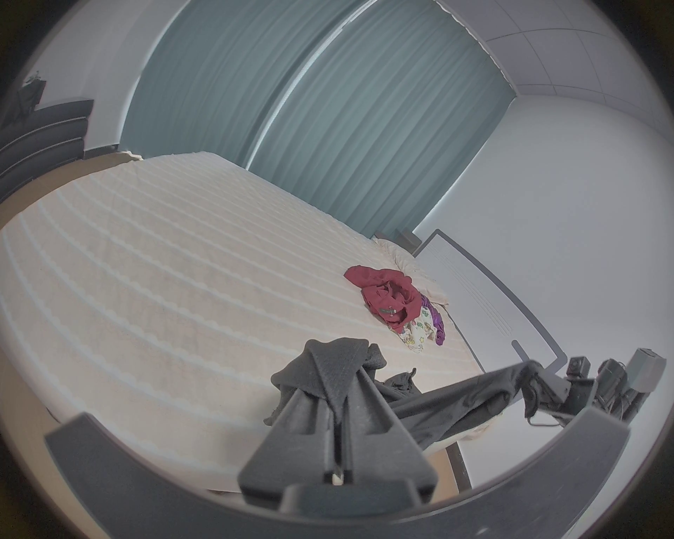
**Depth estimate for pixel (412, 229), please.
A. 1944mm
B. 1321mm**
A

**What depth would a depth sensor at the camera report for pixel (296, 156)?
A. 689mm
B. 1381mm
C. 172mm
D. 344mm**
B

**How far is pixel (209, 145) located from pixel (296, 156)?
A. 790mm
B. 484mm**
A

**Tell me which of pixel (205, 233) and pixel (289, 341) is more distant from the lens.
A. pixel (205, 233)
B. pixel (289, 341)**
A

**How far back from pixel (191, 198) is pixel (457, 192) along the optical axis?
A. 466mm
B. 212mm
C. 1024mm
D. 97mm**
C

